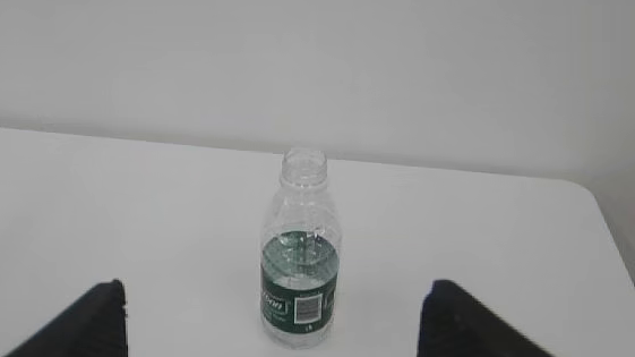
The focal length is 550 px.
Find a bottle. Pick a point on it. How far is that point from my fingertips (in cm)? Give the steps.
Where the fingertips would meet: pixel (270, 301), depth ≈ 12.1 cm
Bottle: pixel (301, 228), depth ≈ 37.6 cm
Ahead = object depth - fingertip depth = 37.6 - 12.1 = 25.5 cm
Right of the fingertips ≈ 1.9 cm
Down from the fingertips ≈ 0.4 cm
Total distance = sqrt(ahead^2 + right^2 + down^2) = sqrt(25.5^2 + 1.9^2 + 0.4^2) = 25.6 cm
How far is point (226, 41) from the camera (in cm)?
57.3
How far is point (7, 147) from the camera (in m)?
0.654
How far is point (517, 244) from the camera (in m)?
0.532
